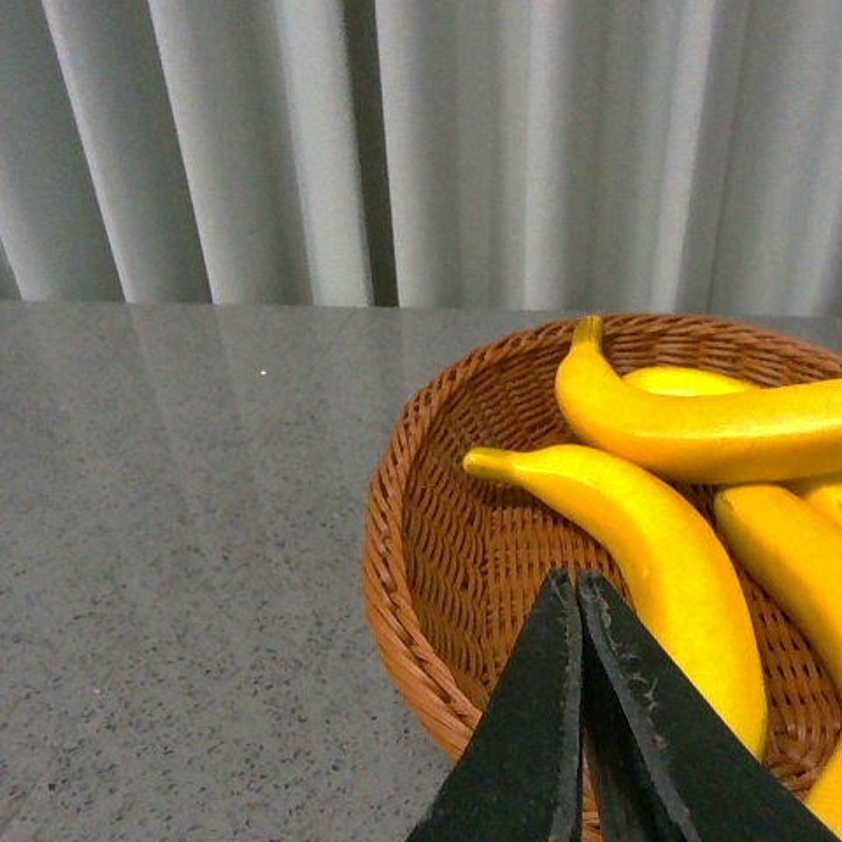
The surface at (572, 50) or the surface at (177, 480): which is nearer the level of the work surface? The surface at (177, 480) is lower.
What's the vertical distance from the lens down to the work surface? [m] It's 0.228 m up.
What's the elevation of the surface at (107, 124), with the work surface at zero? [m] It's 0.149 m up.
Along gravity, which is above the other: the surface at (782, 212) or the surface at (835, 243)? It's the surface at (782, 212).
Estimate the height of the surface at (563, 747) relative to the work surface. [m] It's 0.170 m up.
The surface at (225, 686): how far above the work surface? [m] Its height is 0.000 m.
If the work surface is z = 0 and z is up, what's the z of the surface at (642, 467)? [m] Its height is 0.040 m.
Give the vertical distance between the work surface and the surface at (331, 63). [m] Its height is 0.195 m.
